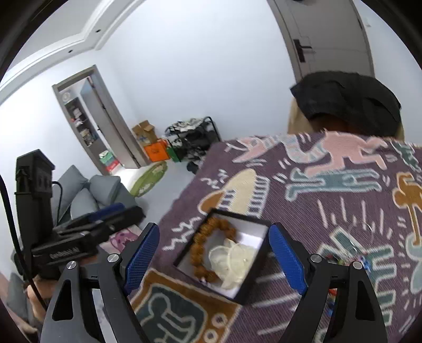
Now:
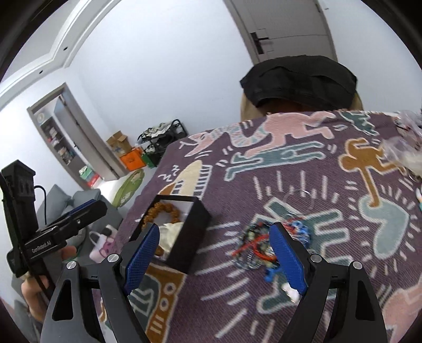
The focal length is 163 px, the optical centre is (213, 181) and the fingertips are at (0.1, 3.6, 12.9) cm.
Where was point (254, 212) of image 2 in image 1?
[320, 241]
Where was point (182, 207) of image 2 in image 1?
[241, 226]
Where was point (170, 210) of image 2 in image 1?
[226, 229]
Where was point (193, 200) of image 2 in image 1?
[267, 225]
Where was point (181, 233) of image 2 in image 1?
[252, 264]
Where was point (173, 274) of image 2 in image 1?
[224, 304]
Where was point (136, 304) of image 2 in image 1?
[169, 329]
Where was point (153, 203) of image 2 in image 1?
[207, 218]
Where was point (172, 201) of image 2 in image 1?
[228, 218]
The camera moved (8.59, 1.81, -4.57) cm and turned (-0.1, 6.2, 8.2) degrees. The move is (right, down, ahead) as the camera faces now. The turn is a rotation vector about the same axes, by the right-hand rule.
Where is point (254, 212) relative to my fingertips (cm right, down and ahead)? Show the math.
In image 1: (320, 241)
Lens distortion: too large to triangulate
Estimated depth ≈ 26.1 cm
Right of the camera ≈ 6.7 cm
Down from the camera ≈ 5.1 cm
From the fingertips = (right, down, depth) − fingertips = (6.7, 5.1, 26.1) − (0.1, 3.6, 12.9) = (6.6, 1.5, 13.2) cm
Would closing now pinch that exact spot? no
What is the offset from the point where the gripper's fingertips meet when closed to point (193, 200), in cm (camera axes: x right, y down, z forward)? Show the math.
In image 1: (267, 225)
Lens distortion: small
With the camera's turn undone = (267, 225) rotated by (0.1, -6.2, -8.2) degrees = (254, 217)
Disparity in x = 254 − 193 = 61 px
Pixels from centre = 254 − 213 = 41 px
Depth = (focal length × move right − pixels from centre × move ahead) / disparity = (163 × 8.59 − 41 × (-4.57)) / 61 = (1400.17 − (-187.37)) / 61 = 1587.54 / 61 = 26.0 cm
Right of the camera = (x − centre x) × depth / focal length = (193 − 213) × 26.0 / 163 = -3.2 cm
Down from the camera = (y − centre y) × depth / focal length = (200 − 181) × 26.0 / 163 = 3.0 cm
From the fingertips = (right, down, depth) − fingertips = (-3.2, 3.0, 26.0) − (0.1, 3.6, 12.9) = (-3.3, -0.6, 13.1) cm
Would closing now pinch that exact spot? no
